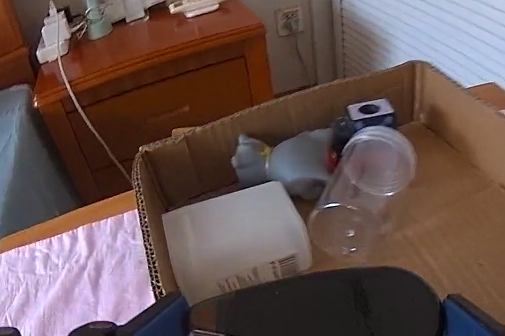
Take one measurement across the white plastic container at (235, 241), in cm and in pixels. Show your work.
True size ≈ 8.3 cm
Opposite edges: (170, 260), (303, 222)
Apparent size = √((303 − 170)² + (260 − 222)²) = 138 px
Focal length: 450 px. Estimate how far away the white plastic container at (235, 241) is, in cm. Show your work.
Depth = focal length × true size ÷ apparent size = 450 × 8.3 ÷ 138 = 27.1 cm
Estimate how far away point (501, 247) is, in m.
0.286
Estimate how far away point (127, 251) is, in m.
0.336
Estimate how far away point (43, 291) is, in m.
0.309
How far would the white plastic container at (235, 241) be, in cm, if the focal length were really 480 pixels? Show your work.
Depth = focal length × true size ÷ apparent size = 480 × 8.3 ÷ 138 = 28.9 cm
